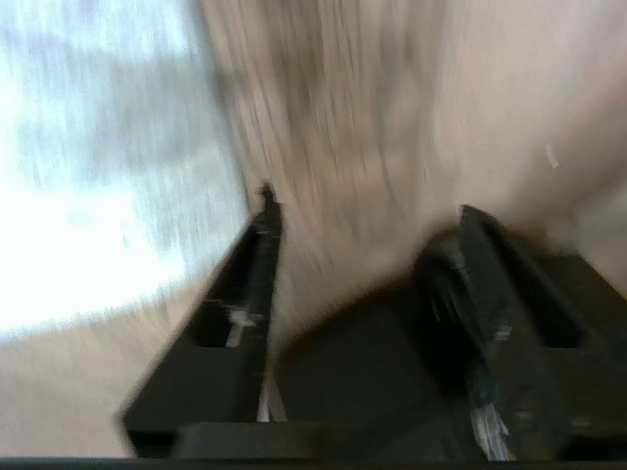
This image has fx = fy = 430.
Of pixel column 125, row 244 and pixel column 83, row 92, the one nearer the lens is pixel column 83, row 92.
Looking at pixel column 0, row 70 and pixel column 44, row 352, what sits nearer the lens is pixel column 0, row 70.
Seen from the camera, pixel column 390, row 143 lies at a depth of 13 inches.
